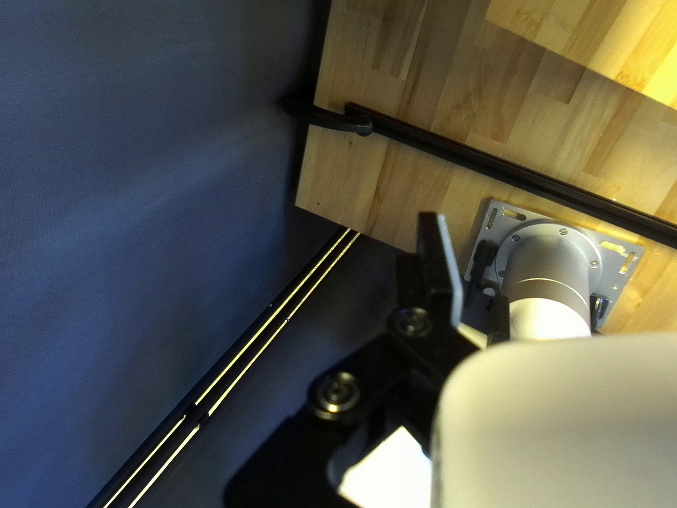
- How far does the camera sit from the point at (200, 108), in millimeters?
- 473 mm
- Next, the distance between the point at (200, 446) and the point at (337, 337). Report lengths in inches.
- 11.4 in
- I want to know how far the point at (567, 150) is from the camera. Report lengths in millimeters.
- 538 mm
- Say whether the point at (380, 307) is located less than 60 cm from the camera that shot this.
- nope
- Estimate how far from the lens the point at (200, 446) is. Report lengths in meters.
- 0.679 m
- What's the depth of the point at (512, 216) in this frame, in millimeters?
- 598 mm
